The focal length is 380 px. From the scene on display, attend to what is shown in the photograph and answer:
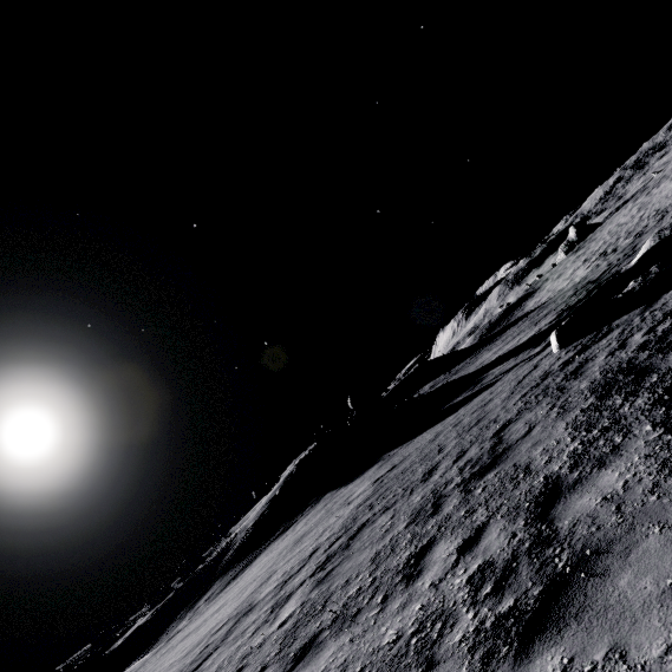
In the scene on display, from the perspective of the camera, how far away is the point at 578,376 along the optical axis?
827cm

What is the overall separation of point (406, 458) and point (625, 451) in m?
9.54

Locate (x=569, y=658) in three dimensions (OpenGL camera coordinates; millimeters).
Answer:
(1603, -2210, -2549)

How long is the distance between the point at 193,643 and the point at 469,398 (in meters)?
12.9

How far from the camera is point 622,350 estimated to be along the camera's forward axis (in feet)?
25.6

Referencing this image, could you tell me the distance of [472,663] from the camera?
3.09 meters

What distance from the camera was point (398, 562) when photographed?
5951 mm

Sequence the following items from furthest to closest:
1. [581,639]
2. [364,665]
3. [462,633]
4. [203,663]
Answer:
[203,663], [364,665], [462,633], [581,639]

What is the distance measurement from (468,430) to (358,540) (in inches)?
175

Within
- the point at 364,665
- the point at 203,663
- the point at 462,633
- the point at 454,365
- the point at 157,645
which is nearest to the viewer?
the point at 462,633

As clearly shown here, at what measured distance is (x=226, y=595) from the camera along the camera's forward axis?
1499 centimetres

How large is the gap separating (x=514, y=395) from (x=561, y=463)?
605cm

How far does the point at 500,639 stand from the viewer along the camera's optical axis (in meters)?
3.12

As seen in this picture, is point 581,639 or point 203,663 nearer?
point 581,639

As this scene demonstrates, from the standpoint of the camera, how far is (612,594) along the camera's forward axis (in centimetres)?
276

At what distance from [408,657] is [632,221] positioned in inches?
2582

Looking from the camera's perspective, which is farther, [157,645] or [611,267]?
[611,267]

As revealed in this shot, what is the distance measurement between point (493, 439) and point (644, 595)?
5.91 m

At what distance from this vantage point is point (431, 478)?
350 inches

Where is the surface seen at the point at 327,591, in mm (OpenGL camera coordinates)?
(-142, -4762, -7001)

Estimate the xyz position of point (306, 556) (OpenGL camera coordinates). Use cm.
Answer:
(-82, -628, -1068)

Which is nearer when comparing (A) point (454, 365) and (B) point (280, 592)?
(B) point (280, 592)

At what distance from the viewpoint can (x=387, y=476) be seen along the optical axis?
42.0 feet
